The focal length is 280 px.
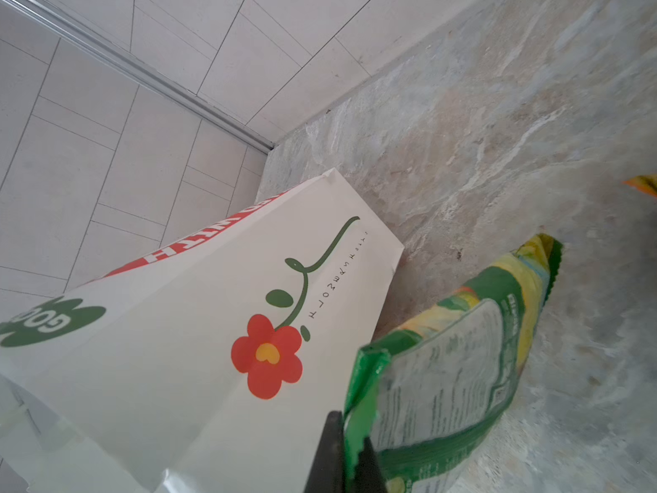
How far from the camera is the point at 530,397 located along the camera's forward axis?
180 millimetres

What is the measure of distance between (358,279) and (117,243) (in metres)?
0.646

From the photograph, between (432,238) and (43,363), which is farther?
(432,238)

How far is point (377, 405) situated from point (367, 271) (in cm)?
15.6

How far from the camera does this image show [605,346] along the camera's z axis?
159 millimetres

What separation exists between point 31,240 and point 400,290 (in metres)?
0.711

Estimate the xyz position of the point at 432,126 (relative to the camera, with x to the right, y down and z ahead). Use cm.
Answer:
(12.2, -13.0, 33.2)

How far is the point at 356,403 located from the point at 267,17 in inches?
21.33

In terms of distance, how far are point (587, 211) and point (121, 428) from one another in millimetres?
287

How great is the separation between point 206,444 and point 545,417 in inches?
7.99

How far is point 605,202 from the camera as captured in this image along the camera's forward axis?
0.182 metres

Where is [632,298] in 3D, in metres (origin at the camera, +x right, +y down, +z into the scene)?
(0.181, 0.029, 0.157)

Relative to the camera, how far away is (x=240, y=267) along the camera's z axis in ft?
0.606

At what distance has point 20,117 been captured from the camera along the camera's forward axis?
57.8 centimetres

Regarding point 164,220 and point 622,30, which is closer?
point 622,30

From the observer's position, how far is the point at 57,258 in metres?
0.600

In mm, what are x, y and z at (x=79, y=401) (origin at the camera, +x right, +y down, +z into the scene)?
(-96, 56, 111)

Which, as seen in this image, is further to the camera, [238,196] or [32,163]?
[238,196]

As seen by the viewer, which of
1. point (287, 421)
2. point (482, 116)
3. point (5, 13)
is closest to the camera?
point (287, 421)

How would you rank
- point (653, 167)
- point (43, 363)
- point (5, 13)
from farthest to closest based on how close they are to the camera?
point (5, 13) > point (653, 167) > point (43, 363)

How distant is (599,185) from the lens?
18.7 centimetres

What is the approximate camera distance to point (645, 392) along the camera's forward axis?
0.463 ft

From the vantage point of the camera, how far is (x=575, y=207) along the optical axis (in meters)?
0.194
